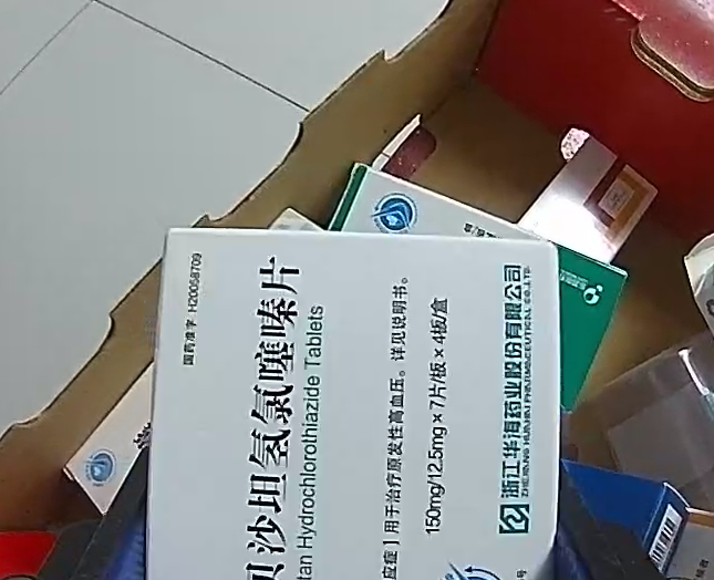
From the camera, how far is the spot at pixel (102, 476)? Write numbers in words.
Twenty centimetres
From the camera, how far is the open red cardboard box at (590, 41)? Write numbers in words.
Twenty-five centimetres
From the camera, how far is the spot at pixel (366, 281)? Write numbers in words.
Ten centimetres
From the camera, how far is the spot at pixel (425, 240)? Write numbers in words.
Ten centimetres
